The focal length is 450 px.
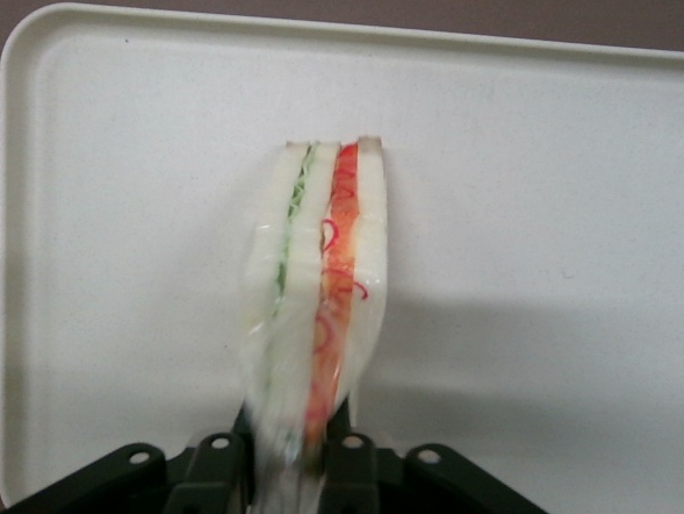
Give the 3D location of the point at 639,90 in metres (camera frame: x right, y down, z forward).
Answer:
(0.146, -0.082, 0.224)

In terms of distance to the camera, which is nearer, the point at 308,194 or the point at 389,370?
the point at 308,194

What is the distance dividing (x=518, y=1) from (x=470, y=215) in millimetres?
105

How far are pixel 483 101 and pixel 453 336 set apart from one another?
0.118 m

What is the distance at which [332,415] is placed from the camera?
13.0 cm

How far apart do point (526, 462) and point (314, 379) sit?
0.167 metres

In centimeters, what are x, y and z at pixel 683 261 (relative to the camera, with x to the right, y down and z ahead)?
(17.4, 0.2, 23.1)

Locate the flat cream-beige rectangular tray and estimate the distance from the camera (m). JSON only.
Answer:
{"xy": [134, 152], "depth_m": 0.221}

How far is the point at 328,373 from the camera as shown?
0.133 metres

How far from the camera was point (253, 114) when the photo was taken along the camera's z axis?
221 mm

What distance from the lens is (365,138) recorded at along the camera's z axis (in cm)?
22.0

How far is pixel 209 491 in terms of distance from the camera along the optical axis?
9.1 centimetres

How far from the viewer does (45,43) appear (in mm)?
215

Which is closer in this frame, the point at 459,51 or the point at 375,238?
the point at 375,238

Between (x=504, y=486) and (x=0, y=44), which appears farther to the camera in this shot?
(x=0, y=44)

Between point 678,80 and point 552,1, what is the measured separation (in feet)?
0.240

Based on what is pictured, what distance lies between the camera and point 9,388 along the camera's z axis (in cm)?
22.6

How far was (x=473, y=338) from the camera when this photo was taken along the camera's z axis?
232 millimetres
